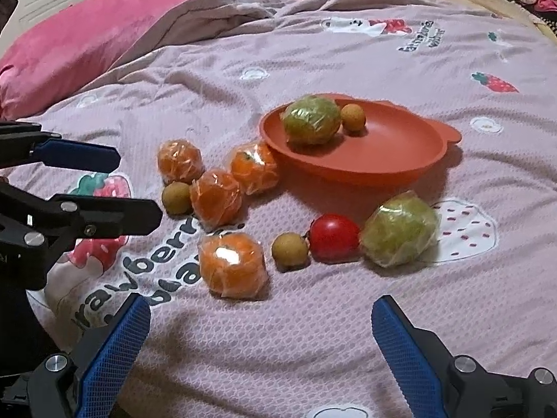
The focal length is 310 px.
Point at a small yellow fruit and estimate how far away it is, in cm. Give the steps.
Position in the image: (177, 203)
Opposite edges: (174, 182), (178, 214)
Size in pixels = √((178 − 174)² + (214 − 182)²) = 32 px
Actual size ≈ 2.6 cm
Depth = focal length × actual size ÷ size in pixels = 310 × 2.6 ÷ 32 = 25.2 cm
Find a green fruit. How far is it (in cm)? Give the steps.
Position in the image: (310, 120)
Opposite edges: (281, 120), (341, 120)
Size in pixels = 341 − 281 = 60 px
Actual size ≈ 5.0 cm
Depth = focal length × actual size ÷ size in pixels = 310 × 5.0 ÷ 60 = 25.8 cm
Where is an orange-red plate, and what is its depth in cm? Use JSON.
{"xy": [398, 145], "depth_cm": 24.3}
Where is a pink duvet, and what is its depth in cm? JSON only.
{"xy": [77, 44], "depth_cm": 41.0}
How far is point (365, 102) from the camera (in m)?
0.28
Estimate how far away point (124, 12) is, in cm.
45.0
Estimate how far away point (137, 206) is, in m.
0.13
